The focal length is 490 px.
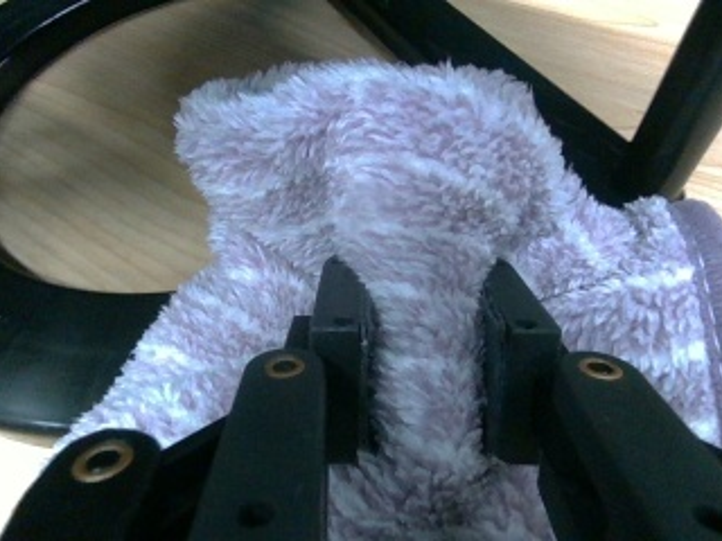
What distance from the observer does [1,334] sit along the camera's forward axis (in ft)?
0.434

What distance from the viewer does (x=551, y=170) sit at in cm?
10.2

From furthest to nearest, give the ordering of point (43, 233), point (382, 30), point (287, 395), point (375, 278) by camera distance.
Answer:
1. point (382, 30)
2. point (43, 233)
3. point (375, 278)
4. point (287, 395)

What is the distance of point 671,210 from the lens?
0.116 metres

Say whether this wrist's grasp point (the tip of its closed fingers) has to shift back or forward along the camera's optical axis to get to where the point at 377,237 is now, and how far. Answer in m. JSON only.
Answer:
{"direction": "back", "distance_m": 0.020}

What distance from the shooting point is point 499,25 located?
0.213 m

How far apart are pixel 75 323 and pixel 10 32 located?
0.542 ft

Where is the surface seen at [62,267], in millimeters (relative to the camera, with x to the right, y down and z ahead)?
(-95, -1, 155)

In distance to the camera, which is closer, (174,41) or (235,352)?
(235,352)

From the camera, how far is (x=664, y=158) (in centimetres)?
11.5

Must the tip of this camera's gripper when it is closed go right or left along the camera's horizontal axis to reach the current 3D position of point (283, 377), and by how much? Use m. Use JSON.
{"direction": "left", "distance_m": 0.021}

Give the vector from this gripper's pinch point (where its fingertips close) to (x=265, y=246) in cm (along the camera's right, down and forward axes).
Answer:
(-3.2, -1.2, 0.3)

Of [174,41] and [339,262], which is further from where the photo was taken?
[174,41]

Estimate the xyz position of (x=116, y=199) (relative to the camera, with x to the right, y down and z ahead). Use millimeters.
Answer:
(-85, -25, 171)

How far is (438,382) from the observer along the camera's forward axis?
0.274 feet

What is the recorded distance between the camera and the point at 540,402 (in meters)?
0.076

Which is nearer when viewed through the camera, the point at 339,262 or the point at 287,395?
the point at 287,395

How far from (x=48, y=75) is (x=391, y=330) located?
0.219 metres

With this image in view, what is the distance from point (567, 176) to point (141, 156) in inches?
5.88

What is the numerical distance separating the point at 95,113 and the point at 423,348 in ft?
0.598

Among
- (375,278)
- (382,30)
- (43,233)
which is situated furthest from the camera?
(382,30)

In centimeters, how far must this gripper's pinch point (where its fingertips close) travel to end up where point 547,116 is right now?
9.2

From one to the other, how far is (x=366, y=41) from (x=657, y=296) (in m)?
0.166

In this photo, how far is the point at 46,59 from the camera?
8.78 inches

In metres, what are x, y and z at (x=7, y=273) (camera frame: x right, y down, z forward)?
(-0.104, 0.001, 0.144)

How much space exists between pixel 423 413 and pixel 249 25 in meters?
0.210

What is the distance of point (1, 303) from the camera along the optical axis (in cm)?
13.8
